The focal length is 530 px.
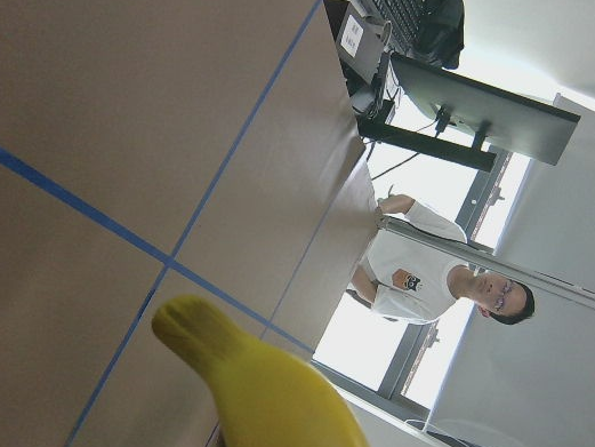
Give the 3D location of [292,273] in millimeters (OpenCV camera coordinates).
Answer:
(-9, 95, 997)

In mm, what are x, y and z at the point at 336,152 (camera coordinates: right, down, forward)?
(69, -127, 961)

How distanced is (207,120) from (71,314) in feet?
0.817

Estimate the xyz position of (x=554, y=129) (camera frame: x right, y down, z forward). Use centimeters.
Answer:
(43.8, -15.9, 93.2)

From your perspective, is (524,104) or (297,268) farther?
(297,268)

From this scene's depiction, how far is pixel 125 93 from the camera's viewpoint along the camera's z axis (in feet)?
1.528

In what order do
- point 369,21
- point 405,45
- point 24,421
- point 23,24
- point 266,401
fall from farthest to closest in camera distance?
point 405,45 > point 369,21 > point 24,421 > point 23,24 > point 266,401

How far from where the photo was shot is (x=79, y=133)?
1.430 feet

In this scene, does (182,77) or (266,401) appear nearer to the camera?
(266,401)

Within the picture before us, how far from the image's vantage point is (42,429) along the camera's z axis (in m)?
0.526

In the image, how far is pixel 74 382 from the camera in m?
0.544

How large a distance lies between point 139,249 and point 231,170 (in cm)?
16.6

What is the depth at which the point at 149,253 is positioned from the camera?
57.8cm

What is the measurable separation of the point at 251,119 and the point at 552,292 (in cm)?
93.6

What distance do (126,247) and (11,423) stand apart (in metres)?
0.198

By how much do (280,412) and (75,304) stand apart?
0.425 m

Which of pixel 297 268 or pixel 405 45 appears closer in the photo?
pixel 297 268

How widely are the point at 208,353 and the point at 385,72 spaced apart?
109.8 centimetres

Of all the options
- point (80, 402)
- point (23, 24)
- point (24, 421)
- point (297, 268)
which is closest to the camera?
point (23, 24)

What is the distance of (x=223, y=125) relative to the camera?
2.026 ft

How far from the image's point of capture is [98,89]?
43.9 cm

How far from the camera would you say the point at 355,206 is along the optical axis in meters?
1.181

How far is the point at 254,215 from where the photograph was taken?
2.518 feet
